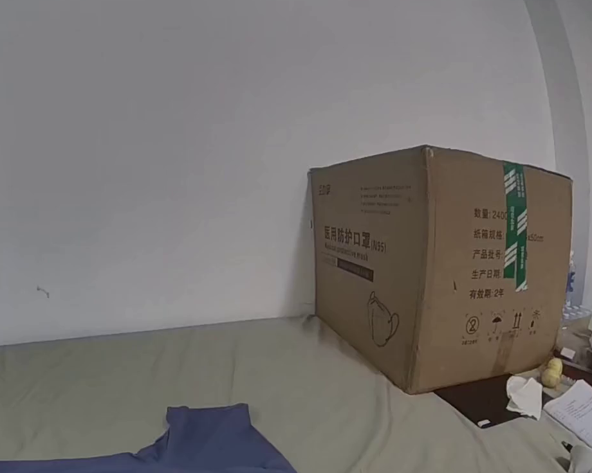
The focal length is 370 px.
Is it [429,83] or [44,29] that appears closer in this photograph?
[44,29]

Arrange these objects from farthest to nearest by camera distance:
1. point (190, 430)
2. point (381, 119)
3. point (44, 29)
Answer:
point (381, 119) → point (44, 29) → point (190, 430)

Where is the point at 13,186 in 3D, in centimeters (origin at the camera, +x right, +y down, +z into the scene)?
(-86.9, -21.5, 93.5)

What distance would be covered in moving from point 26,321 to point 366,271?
1.082 metres

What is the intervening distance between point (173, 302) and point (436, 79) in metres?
1.340

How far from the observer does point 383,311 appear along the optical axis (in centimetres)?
85.4

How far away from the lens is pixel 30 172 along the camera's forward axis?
954mm

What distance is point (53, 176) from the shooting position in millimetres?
982

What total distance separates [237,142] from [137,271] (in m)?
0.531

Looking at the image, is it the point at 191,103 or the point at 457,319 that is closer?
the point at 457,319

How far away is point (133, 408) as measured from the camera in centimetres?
60.0

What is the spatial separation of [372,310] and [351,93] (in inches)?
30.99

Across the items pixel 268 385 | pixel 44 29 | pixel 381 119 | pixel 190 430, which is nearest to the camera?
pixel 190 430

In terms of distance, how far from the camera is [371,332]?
905mm

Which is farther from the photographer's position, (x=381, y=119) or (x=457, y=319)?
(x=381, y=119)

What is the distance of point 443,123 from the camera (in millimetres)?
1423

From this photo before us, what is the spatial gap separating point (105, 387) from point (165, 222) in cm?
58.2

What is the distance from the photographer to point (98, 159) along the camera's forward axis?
1.031 metres

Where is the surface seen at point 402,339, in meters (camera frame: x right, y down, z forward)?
(0.239, 0.209, 0.770)

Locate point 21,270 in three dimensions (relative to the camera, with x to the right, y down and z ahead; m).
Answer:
(-0.876, 0.069, 0.954)

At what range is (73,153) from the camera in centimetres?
100.1

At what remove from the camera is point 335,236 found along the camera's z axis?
1112 mm

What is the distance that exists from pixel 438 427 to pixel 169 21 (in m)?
1.322
